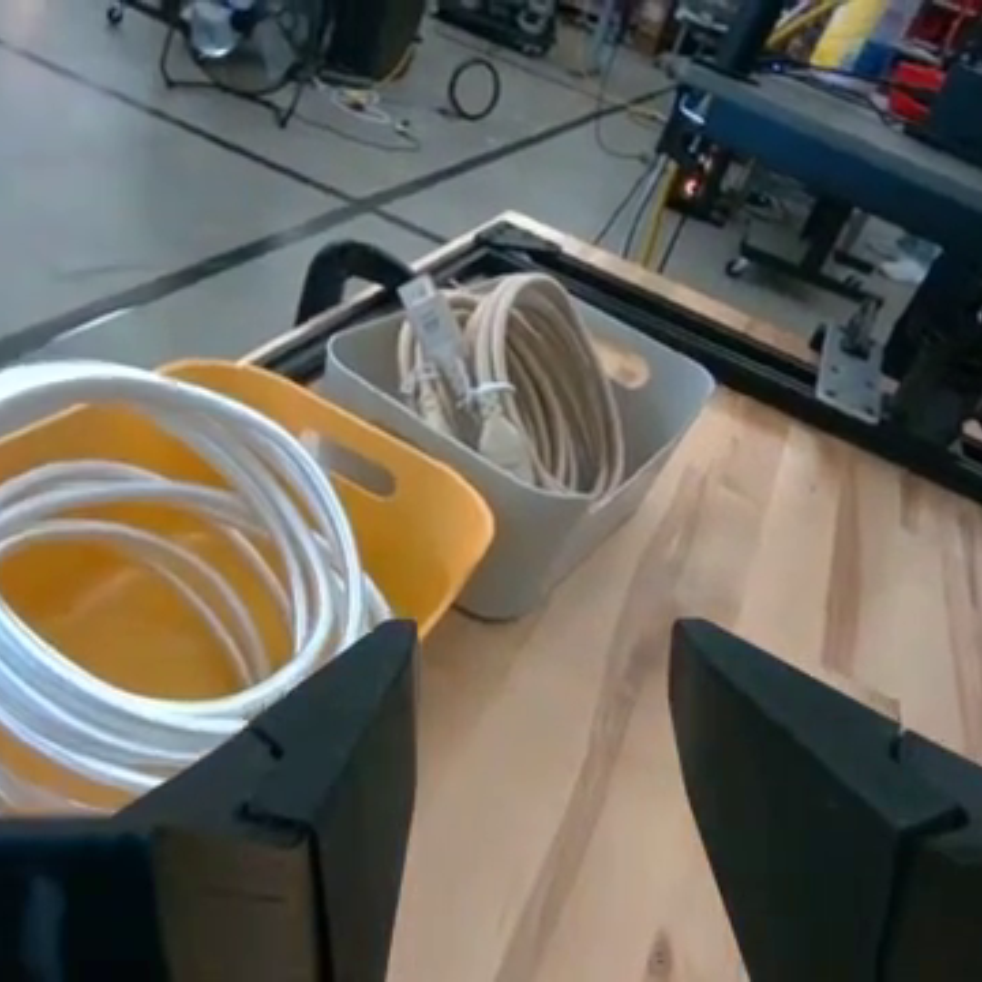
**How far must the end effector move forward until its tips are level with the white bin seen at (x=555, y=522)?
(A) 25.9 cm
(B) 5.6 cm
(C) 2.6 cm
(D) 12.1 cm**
(A)

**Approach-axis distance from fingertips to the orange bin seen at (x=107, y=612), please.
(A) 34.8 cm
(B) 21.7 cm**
(B)

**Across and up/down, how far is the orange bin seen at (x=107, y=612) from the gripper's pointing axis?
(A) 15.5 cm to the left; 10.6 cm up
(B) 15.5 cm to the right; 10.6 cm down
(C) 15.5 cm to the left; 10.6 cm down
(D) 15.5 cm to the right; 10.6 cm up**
(C)

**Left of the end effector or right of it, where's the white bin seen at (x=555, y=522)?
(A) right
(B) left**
(A)

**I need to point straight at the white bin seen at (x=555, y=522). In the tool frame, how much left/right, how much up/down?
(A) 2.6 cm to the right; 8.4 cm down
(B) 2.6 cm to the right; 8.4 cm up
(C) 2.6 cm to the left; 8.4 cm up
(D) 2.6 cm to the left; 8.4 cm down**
(A)

